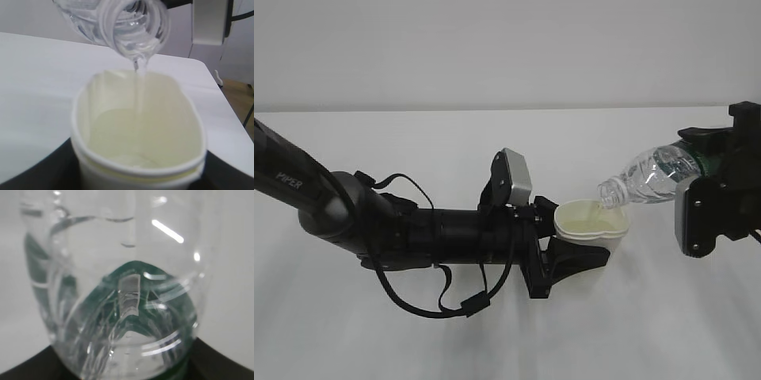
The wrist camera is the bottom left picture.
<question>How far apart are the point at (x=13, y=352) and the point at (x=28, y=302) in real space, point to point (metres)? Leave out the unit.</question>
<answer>0.06</answer>
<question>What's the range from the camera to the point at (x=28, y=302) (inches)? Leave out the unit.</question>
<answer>10</answer>
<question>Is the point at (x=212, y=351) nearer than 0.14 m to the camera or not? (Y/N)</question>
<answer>Y</answer>
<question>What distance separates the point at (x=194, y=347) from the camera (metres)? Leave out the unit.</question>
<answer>0.08</answer>
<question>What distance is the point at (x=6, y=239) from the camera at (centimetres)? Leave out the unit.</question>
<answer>22</answer>
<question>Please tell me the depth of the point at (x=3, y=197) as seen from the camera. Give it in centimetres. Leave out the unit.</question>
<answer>21</answer>
